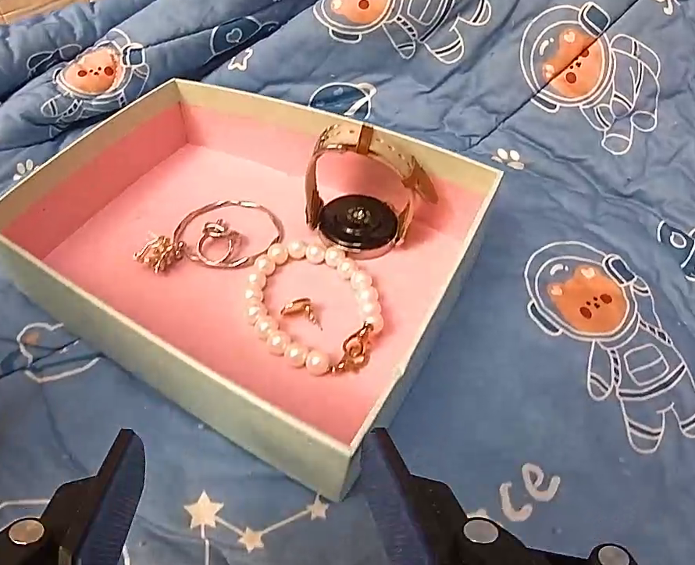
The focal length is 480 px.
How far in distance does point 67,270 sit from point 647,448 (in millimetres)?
289

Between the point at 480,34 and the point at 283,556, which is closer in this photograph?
the point at 283,556

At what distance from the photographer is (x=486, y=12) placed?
0.268 metres

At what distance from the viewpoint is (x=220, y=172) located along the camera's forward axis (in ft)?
0.899

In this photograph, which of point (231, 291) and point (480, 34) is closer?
point (231, 291)

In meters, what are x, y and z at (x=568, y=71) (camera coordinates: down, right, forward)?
(-0.137, 0.150, 0.271)

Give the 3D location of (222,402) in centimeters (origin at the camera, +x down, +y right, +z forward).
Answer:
(3.7, -3.8, 14.0)

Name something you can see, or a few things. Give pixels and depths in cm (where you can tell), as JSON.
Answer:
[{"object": "watch", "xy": [358, 200], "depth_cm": 24.8}, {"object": "blue quilt", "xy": [604, 450], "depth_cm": 16.7}, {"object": "thin bangle", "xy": [229, 235]}, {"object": "pearl bracelet", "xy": [315, 309]}]

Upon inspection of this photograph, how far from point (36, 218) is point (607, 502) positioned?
29.2 centimetres

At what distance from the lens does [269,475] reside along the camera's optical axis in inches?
6.26

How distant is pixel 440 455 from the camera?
0.167m

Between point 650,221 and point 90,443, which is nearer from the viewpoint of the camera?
point 90,443

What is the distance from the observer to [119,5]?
0.300 meters

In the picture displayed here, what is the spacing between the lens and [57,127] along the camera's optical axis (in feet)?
0.954

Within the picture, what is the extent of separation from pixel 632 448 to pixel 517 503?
6.1 cm

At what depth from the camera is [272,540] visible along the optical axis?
143 mm

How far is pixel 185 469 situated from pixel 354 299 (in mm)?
103

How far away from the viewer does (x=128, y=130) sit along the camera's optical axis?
9.62 inches
